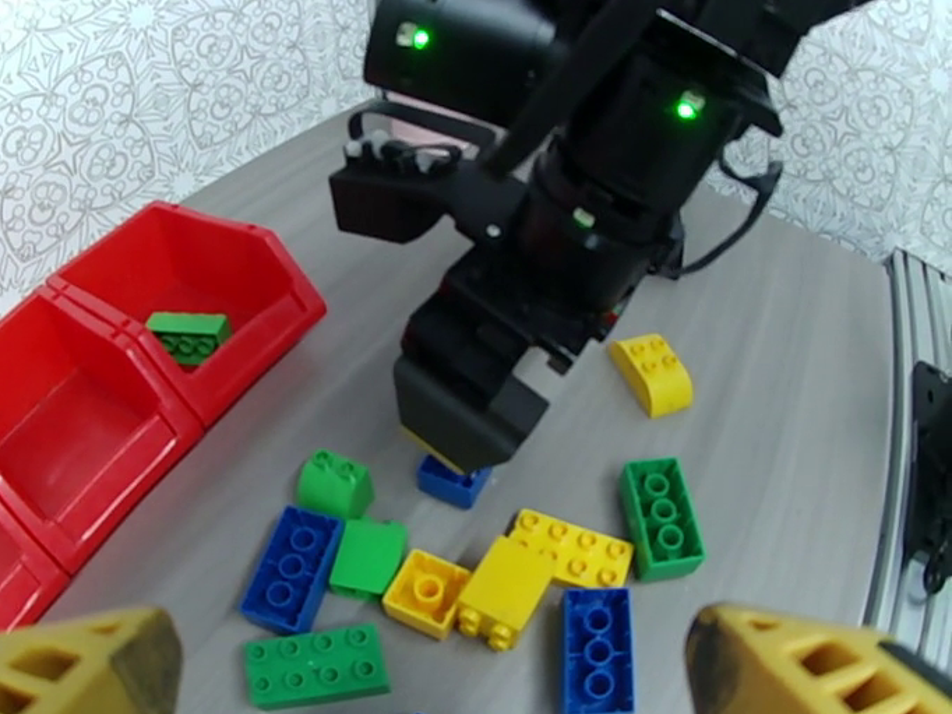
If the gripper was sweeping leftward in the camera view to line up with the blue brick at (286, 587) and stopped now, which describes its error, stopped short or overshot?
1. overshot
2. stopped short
2.
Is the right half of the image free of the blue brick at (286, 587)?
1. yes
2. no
1.
